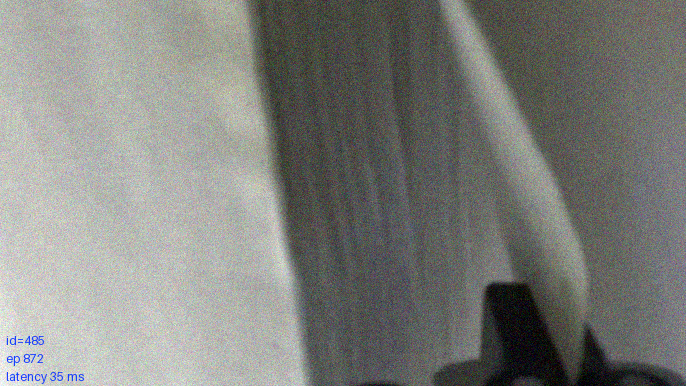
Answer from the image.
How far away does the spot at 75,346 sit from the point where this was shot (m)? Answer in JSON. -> {"estimate_m": 0.168}
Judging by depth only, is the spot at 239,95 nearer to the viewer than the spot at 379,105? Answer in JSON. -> {"estimate": true}
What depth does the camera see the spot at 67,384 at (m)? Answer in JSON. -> {"estimate_m": 0.175}
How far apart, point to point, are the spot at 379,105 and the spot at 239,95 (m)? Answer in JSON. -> {"estimate_m": 0.031}
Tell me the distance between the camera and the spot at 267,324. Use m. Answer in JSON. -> {"estimate_m": 0.142}
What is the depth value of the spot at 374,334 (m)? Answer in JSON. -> {"estimate_m": 0.159}
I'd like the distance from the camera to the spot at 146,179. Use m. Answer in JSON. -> {"estimate_m": 0.141}
